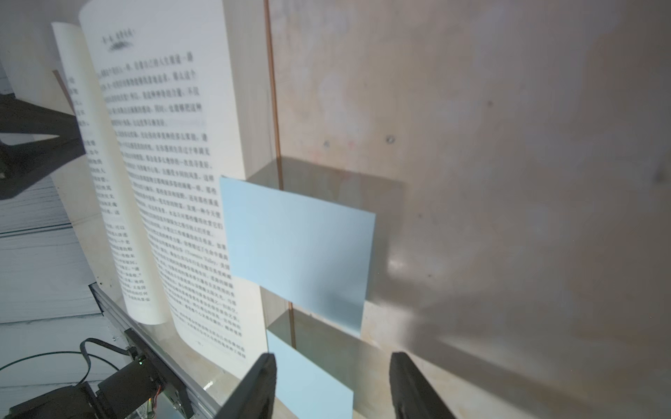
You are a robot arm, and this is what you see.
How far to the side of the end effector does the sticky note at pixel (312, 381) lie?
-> left: 16 millimeters
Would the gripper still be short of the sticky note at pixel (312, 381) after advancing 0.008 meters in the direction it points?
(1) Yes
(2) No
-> 1
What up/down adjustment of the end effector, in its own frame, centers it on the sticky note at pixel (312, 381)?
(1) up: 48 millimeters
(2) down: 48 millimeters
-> 2
